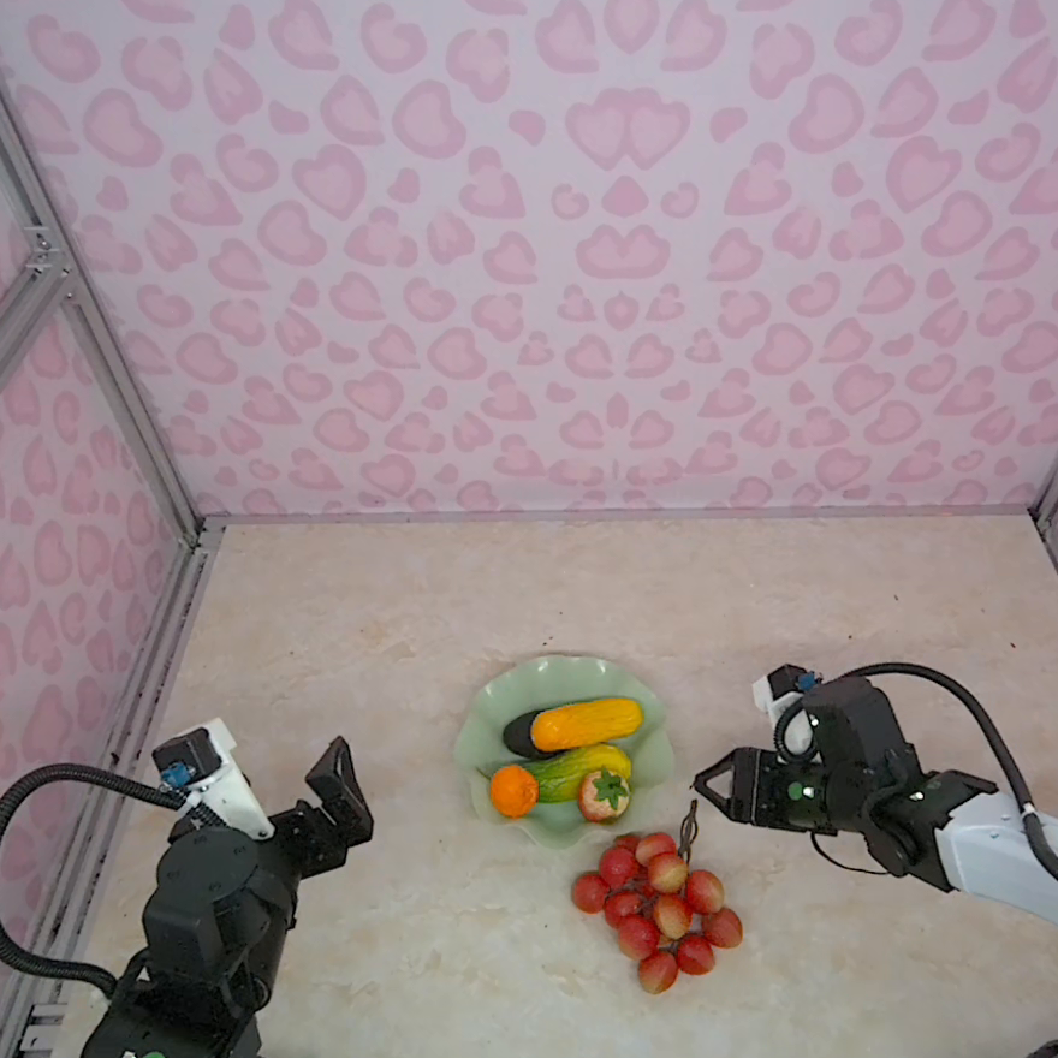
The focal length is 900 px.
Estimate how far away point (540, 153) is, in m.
0.91
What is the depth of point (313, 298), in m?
1.02
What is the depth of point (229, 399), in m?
1.13
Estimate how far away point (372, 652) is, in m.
1.09
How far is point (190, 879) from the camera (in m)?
0.52
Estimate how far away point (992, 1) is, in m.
0.81
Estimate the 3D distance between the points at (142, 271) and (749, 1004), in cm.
98.5
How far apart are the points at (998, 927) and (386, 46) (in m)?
1.02
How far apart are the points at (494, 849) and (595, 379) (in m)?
0.57
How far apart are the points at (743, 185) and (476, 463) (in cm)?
47.8
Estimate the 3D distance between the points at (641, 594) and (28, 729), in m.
0.70
